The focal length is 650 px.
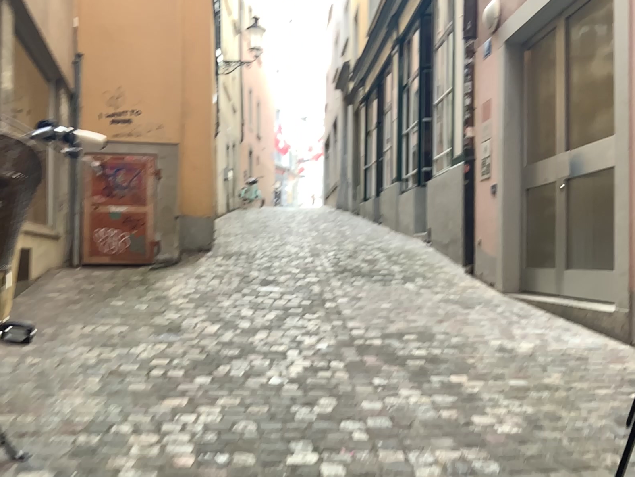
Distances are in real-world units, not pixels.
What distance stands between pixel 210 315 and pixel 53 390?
1.75 m

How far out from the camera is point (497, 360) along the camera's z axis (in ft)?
11.3

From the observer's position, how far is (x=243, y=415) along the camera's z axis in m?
2.56

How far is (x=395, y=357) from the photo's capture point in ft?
11.5

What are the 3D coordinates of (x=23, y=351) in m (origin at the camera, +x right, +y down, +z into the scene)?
(-1.54, 0.59, 3.33)

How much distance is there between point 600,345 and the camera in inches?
148

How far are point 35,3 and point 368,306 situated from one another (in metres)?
3.38

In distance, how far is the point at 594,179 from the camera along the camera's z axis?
428 centimetres

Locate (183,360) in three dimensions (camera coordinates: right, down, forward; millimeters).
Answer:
(-694, 634, 3322)

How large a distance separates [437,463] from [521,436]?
42 centimetres

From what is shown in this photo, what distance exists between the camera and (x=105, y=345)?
3.55m

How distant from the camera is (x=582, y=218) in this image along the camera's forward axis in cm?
450

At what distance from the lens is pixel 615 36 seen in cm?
399

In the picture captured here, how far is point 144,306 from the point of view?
4.68 m

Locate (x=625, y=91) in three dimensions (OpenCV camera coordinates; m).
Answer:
(1.78, -0.85, 3.84)

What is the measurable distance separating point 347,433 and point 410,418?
0.32 meters
